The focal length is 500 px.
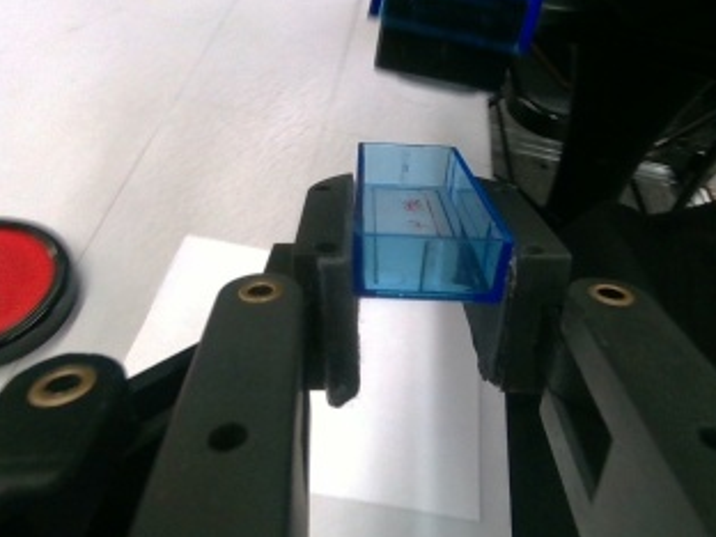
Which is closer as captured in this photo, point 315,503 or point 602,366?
point 602,366

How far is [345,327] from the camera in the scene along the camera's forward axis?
8.8cm

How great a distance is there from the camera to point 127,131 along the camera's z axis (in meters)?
0.282

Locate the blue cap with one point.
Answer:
(427, 228)

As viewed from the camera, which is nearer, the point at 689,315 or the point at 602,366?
the point at 602,366

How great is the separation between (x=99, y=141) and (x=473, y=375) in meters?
0.232

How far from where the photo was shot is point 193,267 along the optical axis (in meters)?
0.236

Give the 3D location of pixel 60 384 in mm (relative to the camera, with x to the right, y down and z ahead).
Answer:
(-37, 14, 62)

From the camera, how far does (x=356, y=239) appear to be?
91 mm

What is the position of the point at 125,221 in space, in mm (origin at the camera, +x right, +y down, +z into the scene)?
(-113, -23, 246)

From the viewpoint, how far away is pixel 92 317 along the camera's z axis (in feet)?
0.703

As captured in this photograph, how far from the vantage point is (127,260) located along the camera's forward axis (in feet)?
0.766

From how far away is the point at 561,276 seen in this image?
86 mm

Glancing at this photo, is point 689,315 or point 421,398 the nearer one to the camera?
point 421,398

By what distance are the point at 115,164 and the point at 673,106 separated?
0.409 meters

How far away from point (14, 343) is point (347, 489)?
0.138 metres

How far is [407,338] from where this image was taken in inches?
9.09

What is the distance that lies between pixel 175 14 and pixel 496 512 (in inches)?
14.71
